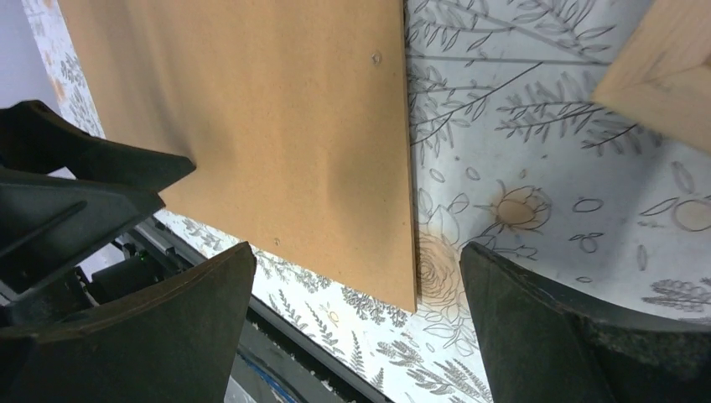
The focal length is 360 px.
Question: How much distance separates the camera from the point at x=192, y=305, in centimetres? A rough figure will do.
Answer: 9 cm

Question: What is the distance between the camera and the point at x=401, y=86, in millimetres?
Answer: 145 mm

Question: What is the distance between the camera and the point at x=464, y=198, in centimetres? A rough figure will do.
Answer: 14 cm

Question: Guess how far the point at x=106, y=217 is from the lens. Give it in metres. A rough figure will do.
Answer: 0.19 m

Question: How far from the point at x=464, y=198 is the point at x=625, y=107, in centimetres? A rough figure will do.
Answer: 7 cm

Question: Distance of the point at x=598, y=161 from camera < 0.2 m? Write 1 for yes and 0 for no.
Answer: 1

